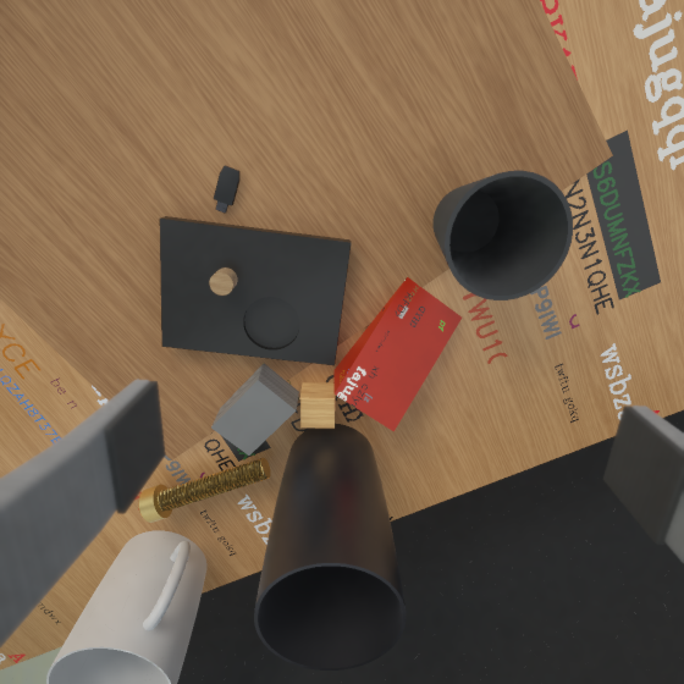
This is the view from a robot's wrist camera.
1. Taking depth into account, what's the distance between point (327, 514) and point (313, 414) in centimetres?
9.7
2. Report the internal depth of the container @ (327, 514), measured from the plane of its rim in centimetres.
15.6
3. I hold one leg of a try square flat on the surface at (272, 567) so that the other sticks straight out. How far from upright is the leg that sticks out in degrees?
89
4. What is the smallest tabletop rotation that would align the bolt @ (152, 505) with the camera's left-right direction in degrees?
20
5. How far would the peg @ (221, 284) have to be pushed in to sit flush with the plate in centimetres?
1.7
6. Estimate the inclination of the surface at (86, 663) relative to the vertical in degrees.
1
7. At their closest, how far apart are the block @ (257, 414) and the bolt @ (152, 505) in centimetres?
1.9
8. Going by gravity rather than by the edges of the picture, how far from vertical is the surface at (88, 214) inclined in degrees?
90
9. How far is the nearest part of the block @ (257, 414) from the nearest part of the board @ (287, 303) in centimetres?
1.1
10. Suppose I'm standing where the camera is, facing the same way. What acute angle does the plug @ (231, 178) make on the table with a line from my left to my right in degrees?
70
